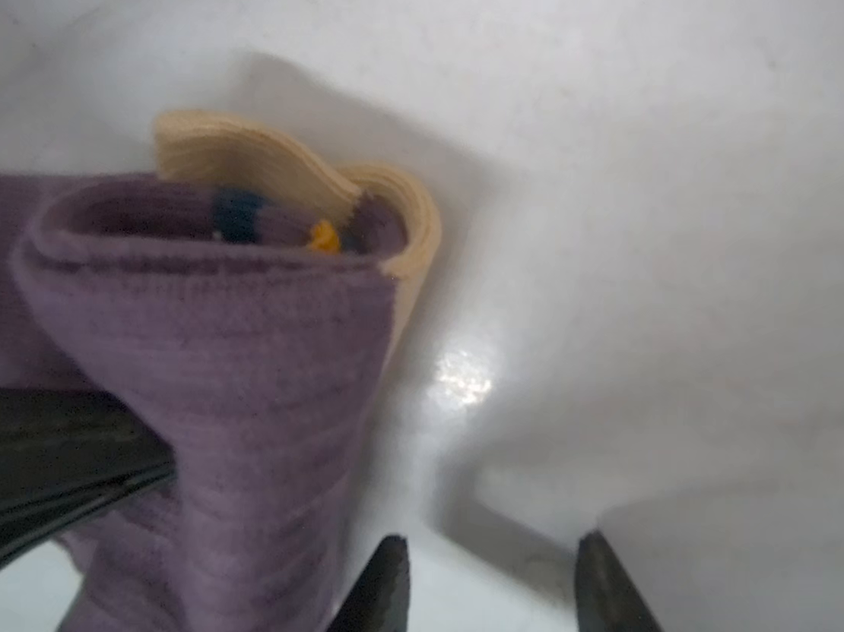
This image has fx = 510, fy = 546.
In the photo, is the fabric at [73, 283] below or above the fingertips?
above

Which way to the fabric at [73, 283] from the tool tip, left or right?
left

